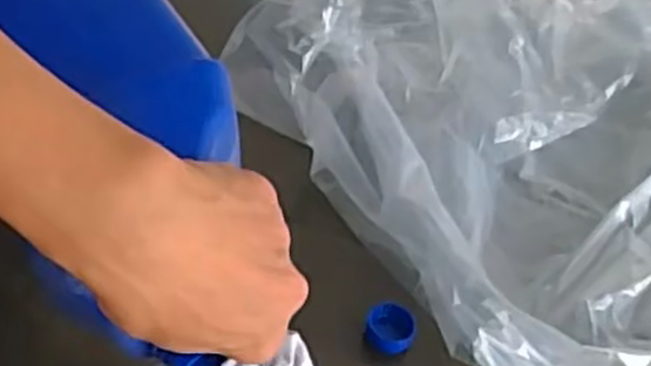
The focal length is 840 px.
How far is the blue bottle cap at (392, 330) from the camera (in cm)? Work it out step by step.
Edge pixels: (388, 302), (388, 358)
True span ≈ 4.8 cm
Span in the image = 358 − 302 = 56 px
Distance from the camera = focal length × true span / span in the image = 840 × 4.8 / 56 = 72.0 cm
